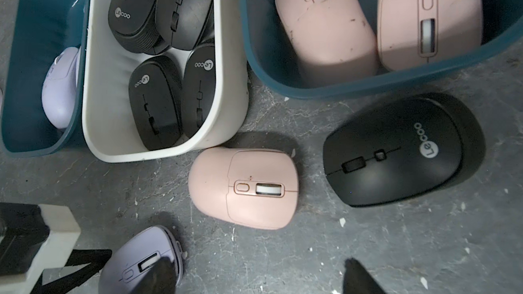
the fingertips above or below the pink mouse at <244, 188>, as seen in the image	below
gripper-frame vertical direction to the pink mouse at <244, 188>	down
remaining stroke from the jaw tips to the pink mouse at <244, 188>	10.1 centimeters
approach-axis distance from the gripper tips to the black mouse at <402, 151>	7.9 centimeters
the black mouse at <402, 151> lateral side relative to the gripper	right
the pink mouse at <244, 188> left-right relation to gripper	left
